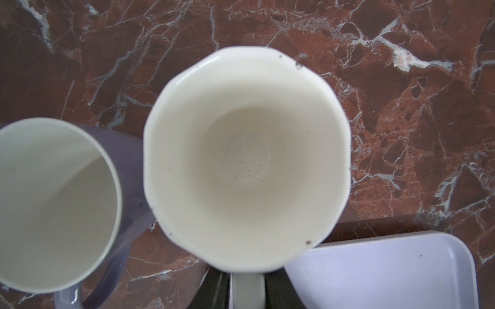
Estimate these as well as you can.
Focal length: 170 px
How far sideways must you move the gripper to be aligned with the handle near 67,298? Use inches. About 4.3 in left.
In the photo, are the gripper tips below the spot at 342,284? No.
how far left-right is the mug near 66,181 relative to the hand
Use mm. My estimate is 149 mm left.
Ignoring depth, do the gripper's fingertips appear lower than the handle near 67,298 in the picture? No.
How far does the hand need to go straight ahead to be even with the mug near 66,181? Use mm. I'd say 59 mm.
